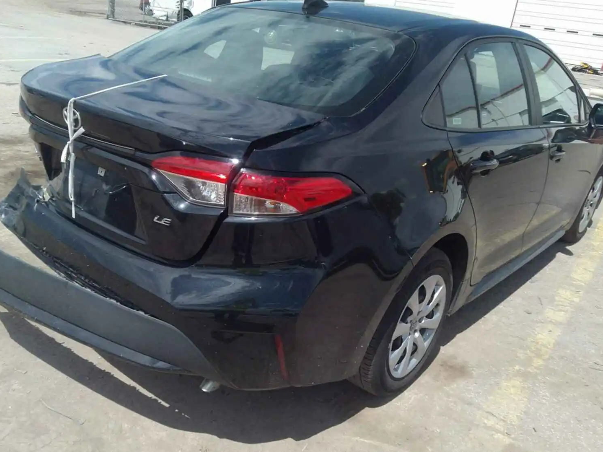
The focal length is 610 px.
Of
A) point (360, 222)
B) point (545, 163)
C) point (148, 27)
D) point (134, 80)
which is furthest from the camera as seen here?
point (148, 27)

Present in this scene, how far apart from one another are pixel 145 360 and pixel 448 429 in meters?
1.47

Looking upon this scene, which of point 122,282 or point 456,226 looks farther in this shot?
point 456,226

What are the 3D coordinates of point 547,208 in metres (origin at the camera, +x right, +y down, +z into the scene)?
(1.64, -0.12, 4.12)

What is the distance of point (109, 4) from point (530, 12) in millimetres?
17754

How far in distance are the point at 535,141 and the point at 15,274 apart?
113 inches

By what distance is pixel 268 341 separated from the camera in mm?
2212

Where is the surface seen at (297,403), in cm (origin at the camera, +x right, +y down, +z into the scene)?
(-2, 85, 290)

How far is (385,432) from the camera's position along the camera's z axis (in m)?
2.79

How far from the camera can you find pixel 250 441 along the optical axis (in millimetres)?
2635

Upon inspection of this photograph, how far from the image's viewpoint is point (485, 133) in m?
3.14

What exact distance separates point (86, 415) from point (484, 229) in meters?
2.15

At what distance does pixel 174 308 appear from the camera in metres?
2.20

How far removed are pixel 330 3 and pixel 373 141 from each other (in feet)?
4.33

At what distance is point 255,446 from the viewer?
8.56 feet

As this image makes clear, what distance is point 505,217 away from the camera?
3.47 metres

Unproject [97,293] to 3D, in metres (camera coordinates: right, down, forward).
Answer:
(-0.82, 0.27, 2.44)

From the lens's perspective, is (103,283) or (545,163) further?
(545,163)

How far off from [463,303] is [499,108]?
1084 mm

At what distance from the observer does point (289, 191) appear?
216 centimetres

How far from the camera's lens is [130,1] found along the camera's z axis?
976 inches

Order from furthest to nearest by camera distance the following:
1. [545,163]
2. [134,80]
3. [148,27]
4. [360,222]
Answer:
[148,27] > [545,163] > [134,80] > [360,222]

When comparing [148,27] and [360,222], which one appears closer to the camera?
[360,222]
